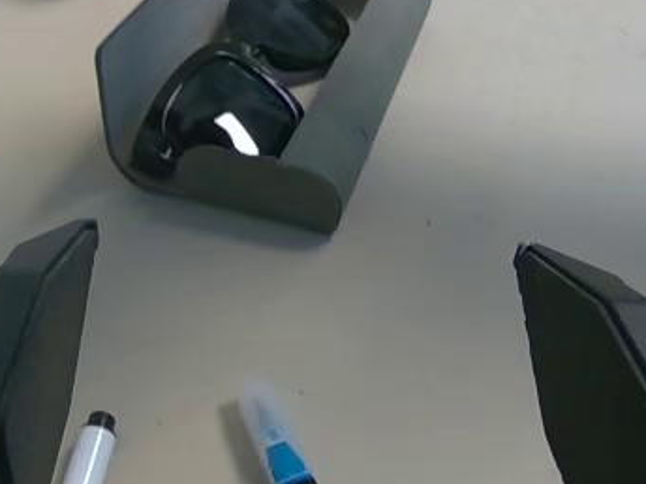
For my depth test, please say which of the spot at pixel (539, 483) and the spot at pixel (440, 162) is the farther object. the spot at pixel (440, 162)
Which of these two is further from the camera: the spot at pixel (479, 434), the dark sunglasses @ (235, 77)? the dark sunglasses @ (235, 77)
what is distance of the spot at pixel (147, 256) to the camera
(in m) 0.254 m
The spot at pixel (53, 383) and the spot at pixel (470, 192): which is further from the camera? the spot at pixel (470, 192)
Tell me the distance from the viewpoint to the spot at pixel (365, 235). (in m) 0.265 m
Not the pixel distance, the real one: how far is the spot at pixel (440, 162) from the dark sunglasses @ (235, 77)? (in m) 0.086 m
